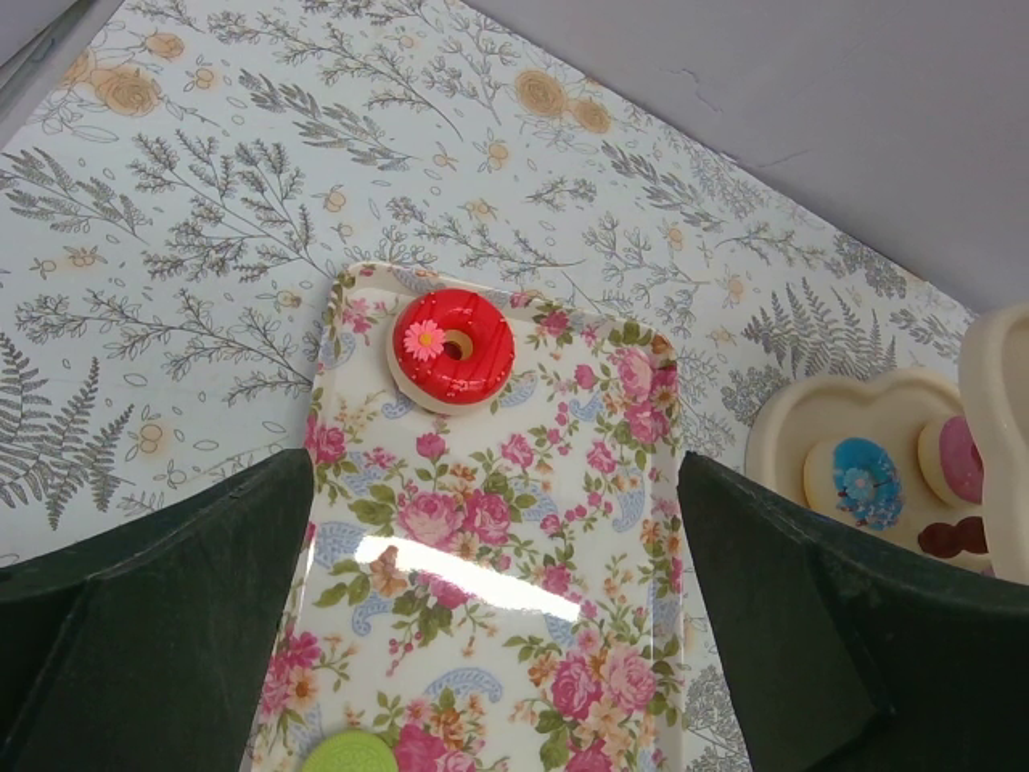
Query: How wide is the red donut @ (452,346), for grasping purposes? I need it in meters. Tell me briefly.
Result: The real width of the red donut @ (452,346) is roughly 0.067 meters.
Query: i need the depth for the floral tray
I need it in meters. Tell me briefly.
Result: In camera coordinates, the floral tray has a depth of 0.322 meters.
